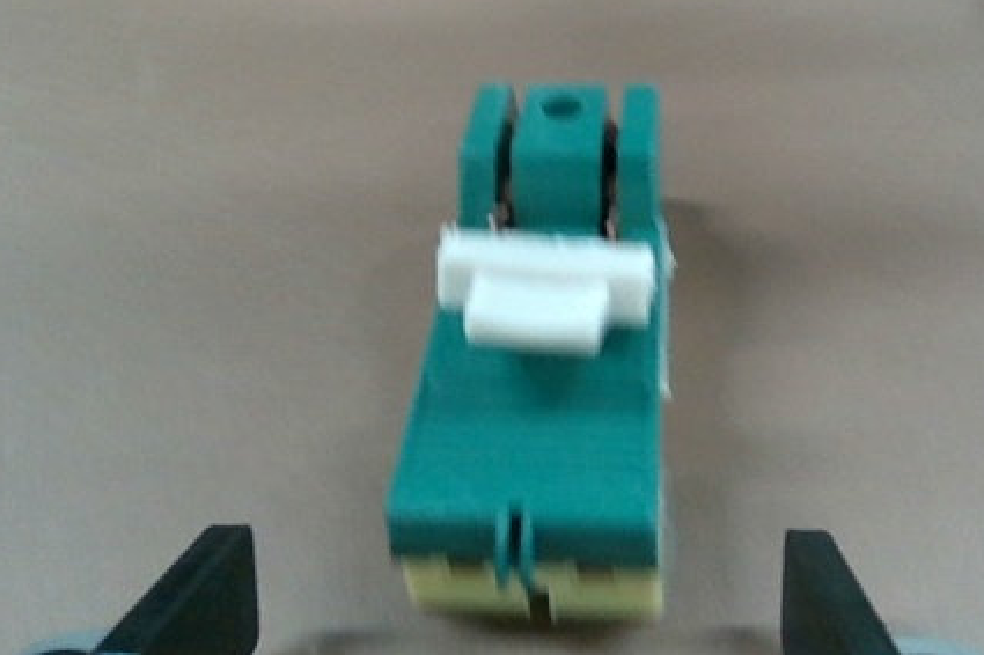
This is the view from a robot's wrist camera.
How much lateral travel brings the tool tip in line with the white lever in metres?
0.005 meters right
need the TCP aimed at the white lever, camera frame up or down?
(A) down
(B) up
B
